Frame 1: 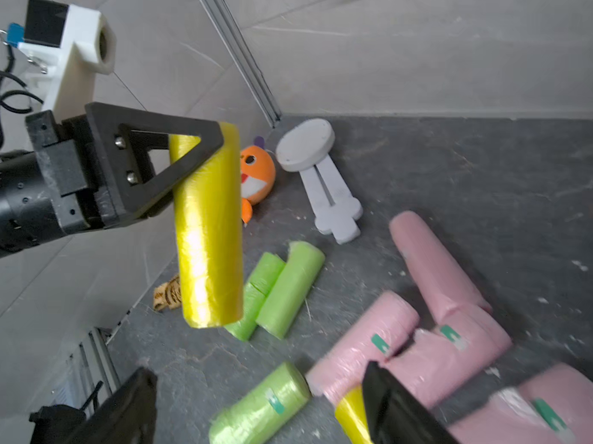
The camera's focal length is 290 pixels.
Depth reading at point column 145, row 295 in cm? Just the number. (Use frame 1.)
62

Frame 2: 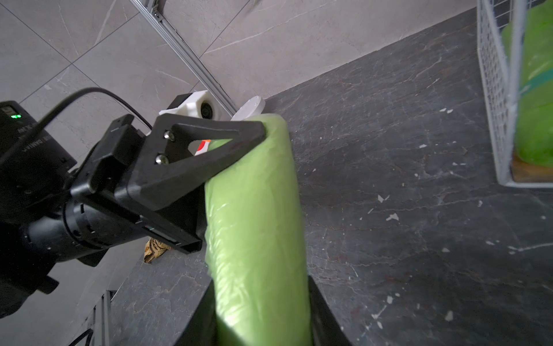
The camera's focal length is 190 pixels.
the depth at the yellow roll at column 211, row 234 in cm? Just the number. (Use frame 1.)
19

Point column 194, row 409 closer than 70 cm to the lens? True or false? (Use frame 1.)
true

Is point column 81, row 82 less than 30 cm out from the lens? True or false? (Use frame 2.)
false

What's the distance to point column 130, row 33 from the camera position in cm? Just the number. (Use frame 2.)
62

